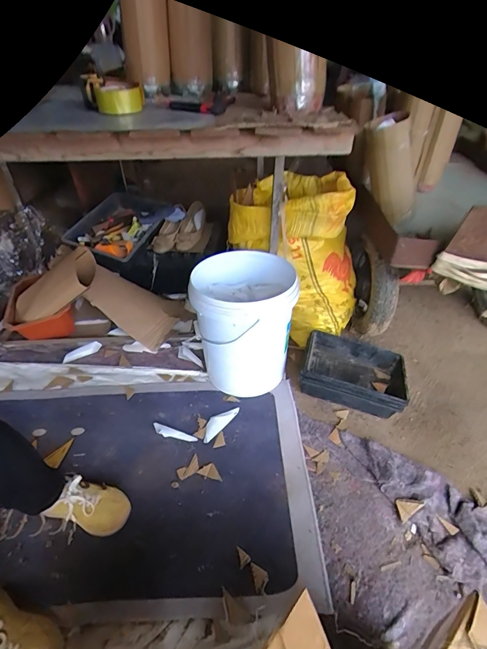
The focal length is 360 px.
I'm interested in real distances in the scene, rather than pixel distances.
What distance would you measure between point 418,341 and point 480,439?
0.39m

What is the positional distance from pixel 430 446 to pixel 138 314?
0.98m

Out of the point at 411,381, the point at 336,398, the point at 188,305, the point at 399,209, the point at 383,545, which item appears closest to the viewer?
the point at 383,545

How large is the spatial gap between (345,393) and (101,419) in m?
0.72

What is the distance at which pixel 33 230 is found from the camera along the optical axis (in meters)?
1.33

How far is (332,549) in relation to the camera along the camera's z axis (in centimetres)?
79.1

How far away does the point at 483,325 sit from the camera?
127.7 cm

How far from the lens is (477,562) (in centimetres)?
76.6

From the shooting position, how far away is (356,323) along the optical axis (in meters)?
1.29

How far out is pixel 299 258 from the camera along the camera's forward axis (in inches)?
43.65

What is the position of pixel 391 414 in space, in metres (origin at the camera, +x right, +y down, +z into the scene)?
(0.445, 0.270, 1.073)

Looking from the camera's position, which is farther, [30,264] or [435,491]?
[30,264]

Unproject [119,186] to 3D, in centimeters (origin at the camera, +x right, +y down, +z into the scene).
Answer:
(-61.3, -67.9, 175.8)

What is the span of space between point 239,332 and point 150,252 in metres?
0.60

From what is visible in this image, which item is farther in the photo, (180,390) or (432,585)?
(180,390)

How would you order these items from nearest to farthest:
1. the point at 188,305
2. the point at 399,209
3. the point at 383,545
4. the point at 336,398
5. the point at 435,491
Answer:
the point at 383,545 < the point at 435,491 < the point at 399,209 < the point at 336,398 < the point at 188,305

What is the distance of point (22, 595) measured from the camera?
724 mm

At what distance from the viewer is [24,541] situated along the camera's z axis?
31.54 inches

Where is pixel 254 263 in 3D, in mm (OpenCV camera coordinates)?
(34, -186, 1080)

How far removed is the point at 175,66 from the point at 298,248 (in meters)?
0.57

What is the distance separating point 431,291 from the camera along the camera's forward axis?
1.38m

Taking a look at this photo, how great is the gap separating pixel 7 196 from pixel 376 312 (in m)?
1.35

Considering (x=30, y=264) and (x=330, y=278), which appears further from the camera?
(x=30, y=264)
